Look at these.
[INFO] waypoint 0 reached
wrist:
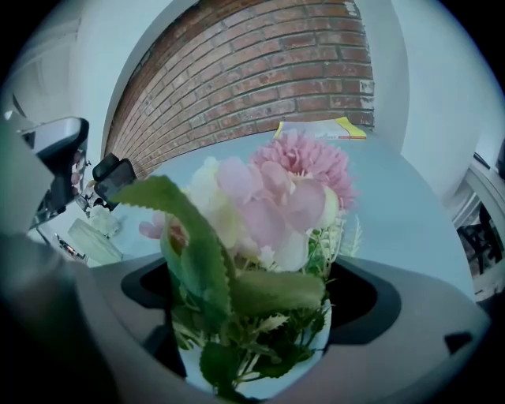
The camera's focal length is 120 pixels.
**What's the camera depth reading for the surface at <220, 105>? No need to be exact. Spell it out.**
four hundred fifty millimetres

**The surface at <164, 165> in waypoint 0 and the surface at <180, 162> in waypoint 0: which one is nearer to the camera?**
the surface at <180, 162> in waypoint 0

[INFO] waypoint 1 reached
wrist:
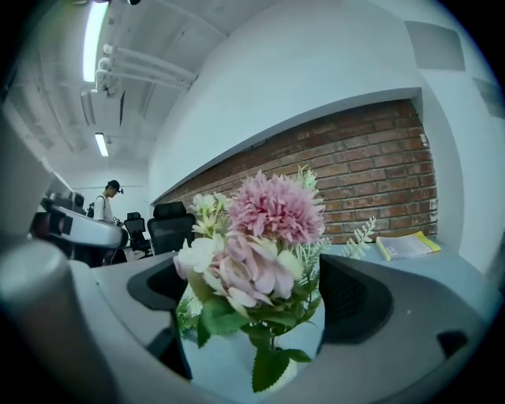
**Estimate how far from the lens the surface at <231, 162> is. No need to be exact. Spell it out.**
nine hundred seventy-two millimetres

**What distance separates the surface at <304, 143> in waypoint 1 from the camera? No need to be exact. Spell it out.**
six hundred four millimetres

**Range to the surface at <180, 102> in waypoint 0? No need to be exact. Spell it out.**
four hundred seventy-four millimetres

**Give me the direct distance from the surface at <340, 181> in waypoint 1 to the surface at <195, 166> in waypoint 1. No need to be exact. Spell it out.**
one thousand one hundred eighty-three millimetres

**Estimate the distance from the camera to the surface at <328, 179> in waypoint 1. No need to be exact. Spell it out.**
five hundred forty-seven millimetres

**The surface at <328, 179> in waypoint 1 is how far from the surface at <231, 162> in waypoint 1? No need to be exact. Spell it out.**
seven hundred thirty-two millimetres

